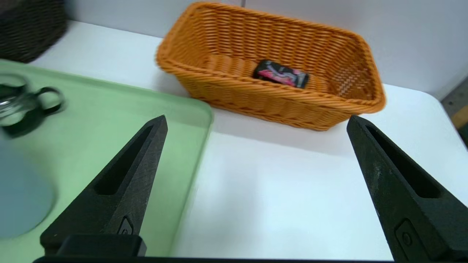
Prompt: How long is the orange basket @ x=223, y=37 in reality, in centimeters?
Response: 29.1 centimeters

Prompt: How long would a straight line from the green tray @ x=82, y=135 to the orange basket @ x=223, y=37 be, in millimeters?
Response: 276 millimeters

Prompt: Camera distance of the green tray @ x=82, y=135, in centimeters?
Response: 30.4 centimeters

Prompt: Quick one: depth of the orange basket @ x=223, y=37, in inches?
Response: 16.7 inches

